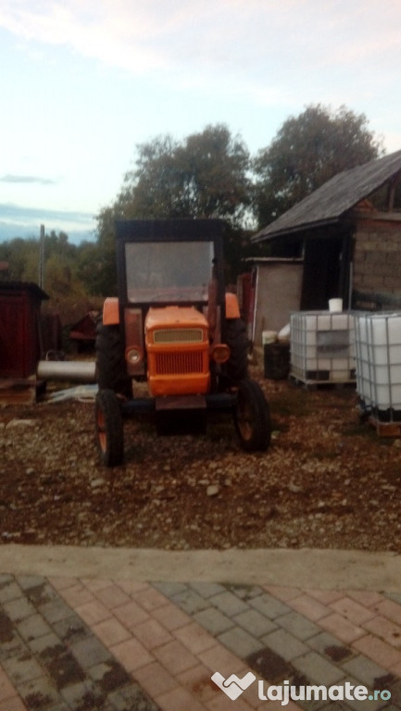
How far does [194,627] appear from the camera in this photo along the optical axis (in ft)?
10.4

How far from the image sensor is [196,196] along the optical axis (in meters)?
32.6

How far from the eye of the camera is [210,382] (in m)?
6.48

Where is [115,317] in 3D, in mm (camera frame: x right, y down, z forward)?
(-869, -392, 6672)

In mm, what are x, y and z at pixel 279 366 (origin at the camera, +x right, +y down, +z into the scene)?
(1241, 168, 10312)

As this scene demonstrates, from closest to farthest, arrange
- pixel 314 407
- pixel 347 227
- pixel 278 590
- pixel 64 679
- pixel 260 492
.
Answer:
1. pixel 64 679
2. pixel 278 590
3. pixel 260 492
4. pixel 314 407
5. pixel 347 227

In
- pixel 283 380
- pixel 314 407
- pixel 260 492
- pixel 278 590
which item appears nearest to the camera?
pixel 278 590

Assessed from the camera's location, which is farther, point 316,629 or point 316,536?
point 316,536

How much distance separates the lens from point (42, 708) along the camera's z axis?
103 inches

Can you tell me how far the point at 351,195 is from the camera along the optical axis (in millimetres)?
13172

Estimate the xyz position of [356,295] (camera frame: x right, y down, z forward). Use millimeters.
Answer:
(2917, -1120, 12266)

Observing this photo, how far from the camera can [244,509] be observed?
471 cm

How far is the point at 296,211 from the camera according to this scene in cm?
1748

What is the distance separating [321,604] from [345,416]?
4.44 metres

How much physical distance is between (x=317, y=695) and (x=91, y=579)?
1503mm

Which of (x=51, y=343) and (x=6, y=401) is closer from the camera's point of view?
(x=6, y=401)

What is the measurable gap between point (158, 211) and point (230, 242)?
12.7 feet

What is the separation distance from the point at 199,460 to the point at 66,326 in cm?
1242

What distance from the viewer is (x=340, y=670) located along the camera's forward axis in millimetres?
2803

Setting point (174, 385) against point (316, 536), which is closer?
point (316, 536)

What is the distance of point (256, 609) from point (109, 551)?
43.8 inches

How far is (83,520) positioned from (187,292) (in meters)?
2.84

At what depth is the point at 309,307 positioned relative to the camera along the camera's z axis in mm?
14547
